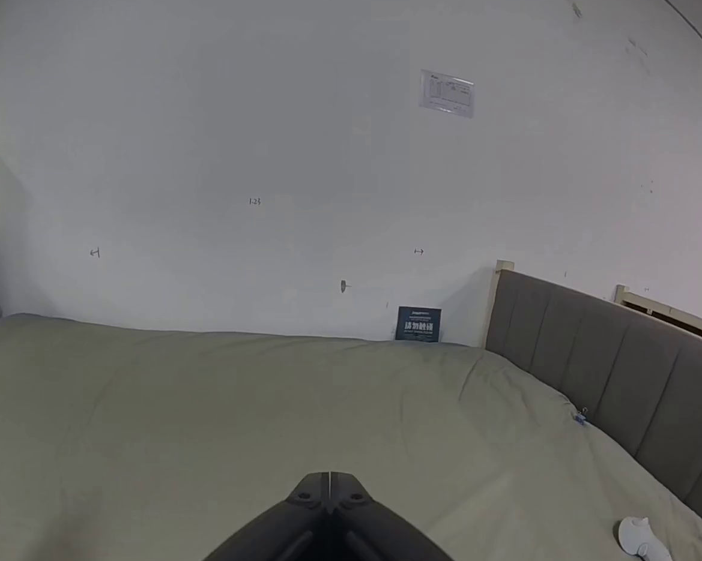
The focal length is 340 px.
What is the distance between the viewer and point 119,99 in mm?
1005

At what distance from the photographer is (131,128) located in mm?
1036

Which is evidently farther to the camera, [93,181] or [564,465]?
[93,181]

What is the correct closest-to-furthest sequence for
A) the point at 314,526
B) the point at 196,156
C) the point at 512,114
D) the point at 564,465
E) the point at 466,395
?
the point at 314,526
the point at 564,465
the point at 466,395
the point at 196,156
the point at 512,114

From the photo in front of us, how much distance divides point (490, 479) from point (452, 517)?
124mm

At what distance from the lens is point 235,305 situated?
3.930 feet

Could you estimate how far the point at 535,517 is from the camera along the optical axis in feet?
1.292

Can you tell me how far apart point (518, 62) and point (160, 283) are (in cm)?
173.7

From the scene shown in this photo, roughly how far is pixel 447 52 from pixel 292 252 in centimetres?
102.2

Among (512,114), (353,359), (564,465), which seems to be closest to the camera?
(564,465)

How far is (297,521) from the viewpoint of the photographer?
6.9cm

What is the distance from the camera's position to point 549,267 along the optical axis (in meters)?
1.374

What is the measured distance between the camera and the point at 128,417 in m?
0.538

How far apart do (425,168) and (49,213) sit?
1507 mm

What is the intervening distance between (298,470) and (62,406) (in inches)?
20.86

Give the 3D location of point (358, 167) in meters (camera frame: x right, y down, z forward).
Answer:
(0.028, -0.407, 1.194)

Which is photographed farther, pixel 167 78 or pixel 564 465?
pixel 167 78

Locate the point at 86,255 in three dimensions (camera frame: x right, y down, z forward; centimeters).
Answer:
(-102.9, -13.3, 107.6)

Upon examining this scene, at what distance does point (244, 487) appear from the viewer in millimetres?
427

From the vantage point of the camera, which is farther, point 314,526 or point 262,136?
point 262,136

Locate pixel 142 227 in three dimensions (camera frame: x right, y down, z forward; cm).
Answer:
(-76.0, -21.7, 110.3)

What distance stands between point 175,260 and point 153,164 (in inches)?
14.74

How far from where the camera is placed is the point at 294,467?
1.610ft
